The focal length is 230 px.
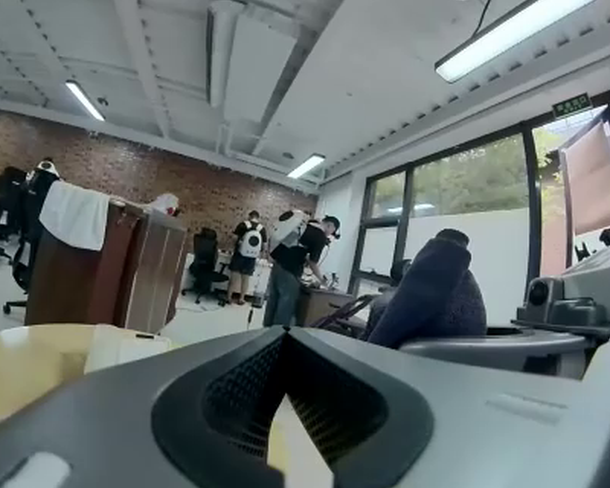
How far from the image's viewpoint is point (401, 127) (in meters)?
2.64

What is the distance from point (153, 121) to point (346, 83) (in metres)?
3.47

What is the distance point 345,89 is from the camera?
2.16m

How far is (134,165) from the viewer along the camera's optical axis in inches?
135.07

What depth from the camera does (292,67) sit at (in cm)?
195.5

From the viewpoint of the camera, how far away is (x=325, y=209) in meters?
4.53

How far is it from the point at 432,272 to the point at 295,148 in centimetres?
406.6

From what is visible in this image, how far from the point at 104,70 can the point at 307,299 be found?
13.035 ft

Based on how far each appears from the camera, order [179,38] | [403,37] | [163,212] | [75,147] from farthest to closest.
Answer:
[75,147] → [179,38] → [403,37] → [163,212]

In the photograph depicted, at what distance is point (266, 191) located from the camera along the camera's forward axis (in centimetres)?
448.4

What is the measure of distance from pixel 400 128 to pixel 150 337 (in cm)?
324.1

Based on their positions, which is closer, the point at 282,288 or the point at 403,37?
the point at 403,37

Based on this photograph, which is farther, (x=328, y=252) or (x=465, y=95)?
(x=328, y=252)

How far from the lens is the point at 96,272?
71.3 centimetres

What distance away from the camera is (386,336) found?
0.12 metres

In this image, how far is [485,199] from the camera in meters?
2.09

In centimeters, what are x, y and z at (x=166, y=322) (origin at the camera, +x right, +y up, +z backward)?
(-113.9, -68.9, -169.9)

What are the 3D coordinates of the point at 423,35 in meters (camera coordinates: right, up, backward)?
(1.000, 1.616, -1.309)

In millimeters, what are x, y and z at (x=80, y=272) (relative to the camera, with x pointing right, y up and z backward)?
(-905, -143, -686)

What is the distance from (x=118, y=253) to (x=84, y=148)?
4317mm

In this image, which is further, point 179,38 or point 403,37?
point 179,38

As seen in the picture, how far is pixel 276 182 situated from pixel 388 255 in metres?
2.63

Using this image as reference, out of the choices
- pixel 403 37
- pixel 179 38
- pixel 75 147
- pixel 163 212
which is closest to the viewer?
pixel 163 212
